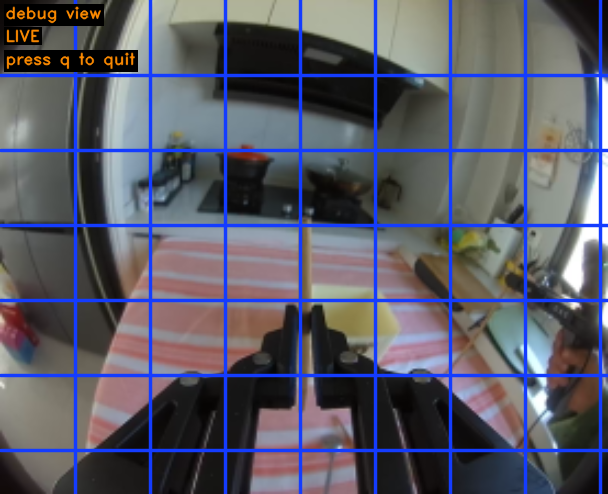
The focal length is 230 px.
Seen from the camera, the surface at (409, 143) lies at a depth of 111.7cm.
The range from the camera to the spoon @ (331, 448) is 26.1cm.
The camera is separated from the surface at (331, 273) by 68.3cm.
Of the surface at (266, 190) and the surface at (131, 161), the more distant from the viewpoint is the surface at (266, 190).
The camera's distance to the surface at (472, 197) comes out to 89.8cm.
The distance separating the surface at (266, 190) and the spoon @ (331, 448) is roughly 104.2cm.
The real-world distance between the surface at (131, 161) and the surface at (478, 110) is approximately 142.3cm.
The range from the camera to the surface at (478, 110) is 69.9cm.
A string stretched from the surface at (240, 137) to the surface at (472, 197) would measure 119.4cm.
